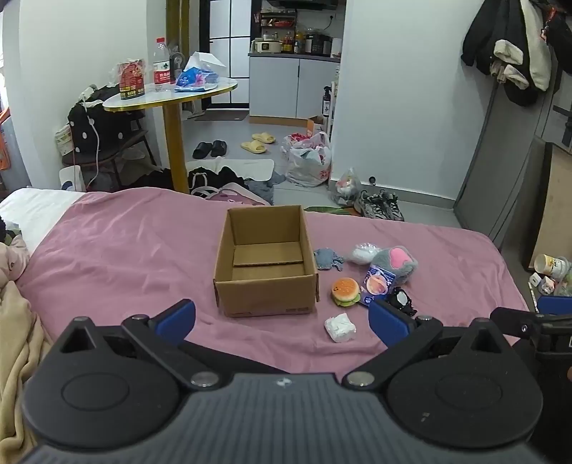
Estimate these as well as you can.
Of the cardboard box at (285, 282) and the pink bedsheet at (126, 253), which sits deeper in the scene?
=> The pink bedsheet.
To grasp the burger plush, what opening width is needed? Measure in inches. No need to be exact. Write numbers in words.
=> Two inches.
